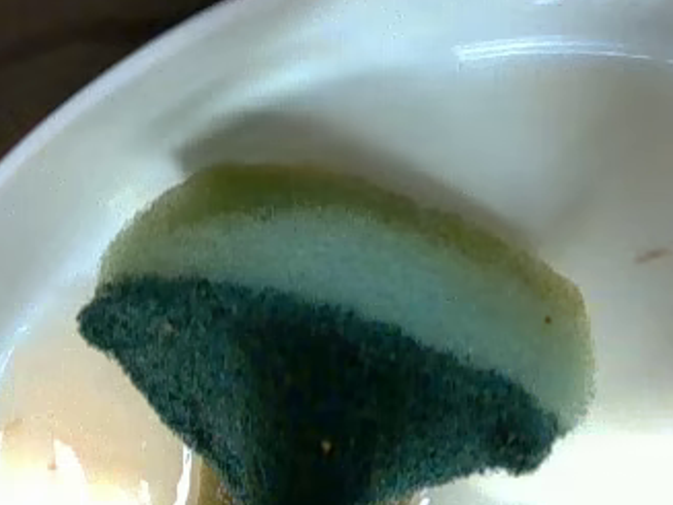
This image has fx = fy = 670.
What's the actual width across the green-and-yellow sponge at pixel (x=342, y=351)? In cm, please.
5.2 cm
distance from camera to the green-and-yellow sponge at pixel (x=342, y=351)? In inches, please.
3.0 in
